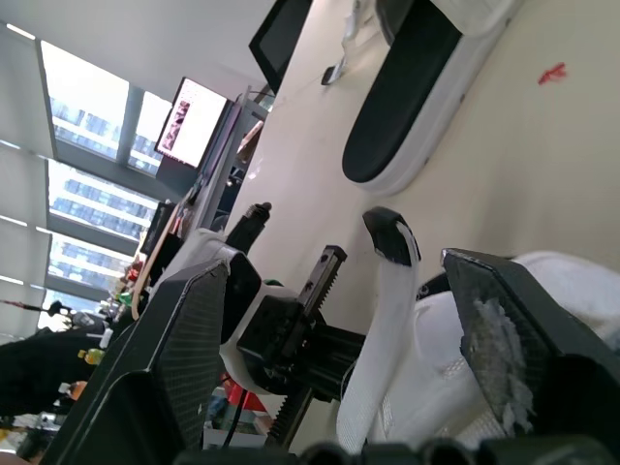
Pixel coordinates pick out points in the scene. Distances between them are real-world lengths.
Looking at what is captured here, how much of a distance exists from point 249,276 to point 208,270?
0.101 meters

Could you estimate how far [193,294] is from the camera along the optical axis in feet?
0.255

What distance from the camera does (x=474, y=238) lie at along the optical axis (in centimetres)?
16.2

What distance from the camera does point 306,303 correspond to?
207 millimetres

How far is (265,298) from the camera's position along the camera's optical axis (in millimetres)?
213

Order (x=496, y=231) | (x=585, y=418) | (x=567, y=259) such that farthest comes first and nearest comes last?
(x=496, y=231) > (x=567, y=259) > (x=585, y=418)

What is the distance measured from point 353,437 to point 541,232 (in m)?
0.097

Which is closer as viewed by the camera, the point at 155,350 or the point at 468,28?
the point at 155,350

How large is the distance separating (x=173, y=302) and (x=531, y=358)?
0.213 ft

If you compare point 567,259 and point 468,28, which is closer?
point 567,259

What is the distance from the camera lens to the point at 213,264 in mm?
96

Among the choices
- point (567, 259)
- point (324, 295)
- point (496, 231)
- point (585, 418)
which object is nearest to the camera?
point (585, 418)

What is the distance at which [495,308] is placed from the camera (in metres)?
0.074

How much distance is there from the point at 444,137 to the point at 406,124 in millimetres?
23

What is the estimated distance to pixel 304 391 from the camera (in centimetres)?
19.8

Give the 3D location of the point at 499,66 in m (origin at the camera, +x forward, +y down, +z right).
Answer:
(0.188, -0.084, 0.094)

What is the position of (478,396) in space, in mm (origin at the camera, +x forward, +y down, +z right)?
(93, 40, 41)

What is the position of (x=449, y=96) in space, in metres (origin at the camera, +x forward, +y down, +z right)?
(0.204, -0.075, 0.074)

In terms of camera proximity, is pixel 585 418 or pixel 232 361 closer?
pixel 585 418

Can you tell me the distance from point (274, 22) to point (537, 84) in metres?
0.883

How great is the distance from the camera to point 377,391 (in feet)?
0.381

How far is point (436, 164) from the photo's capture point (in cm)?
20.7

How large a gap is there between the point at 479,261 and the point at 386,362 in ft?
0.165
